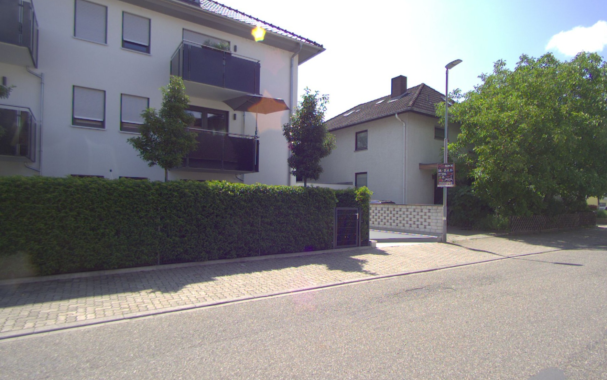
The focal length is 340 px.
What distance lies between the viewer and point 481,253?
10.3 meters

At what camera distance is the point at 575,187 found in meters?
20.0

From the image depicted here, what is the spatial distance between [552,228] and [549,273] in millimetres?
13287

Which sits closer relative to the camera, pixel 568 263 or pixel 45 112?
pixel 568 263

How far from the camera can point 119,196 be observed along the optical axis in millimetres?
7016

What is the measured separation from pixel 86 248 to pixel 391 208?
38.9 ft

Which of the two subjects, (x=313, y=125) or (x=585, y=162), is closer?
(x=313, y=125)

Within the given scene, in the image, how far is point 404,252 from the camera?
32.7 feet

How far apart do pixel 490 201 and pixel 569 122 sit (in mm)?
5458

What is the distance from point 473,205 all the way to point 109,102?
17.1m

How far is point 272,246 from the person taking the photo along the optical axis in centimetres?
919

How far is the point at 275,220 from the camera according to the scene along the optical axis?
926cm

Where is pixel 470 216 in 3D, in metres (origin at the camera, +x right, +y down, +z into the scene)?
(8.74, 1.34, 17.83)

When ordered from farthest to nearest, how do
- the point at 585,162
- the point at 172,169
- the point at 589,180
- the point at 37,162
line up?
the point at 585,162 > the point at 589,180 > the point at 172,169 > the point at 37,162

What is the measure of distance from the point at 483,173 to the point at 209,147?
12180 millimetres

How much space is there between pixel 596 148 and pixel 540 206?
3.90 metres

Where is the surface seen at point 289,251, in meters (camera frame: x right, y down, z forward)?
(-0.39, 1.66, 9.48)

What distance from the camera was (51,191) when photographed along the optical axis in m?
6.37

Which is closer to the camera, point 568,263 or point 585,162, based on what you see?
point 568,263

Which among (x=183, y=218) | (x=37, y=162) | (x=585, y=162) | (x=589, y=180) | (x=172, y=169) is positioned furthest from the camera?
(x=585, y=162)

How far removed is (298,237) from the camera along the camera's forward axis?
9.64 meters

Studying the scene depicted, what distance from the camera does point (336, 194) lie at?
11.9 metres

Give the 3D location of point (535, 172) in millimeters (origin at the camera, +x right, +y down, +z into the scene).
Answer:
(10994, -775, 16255)
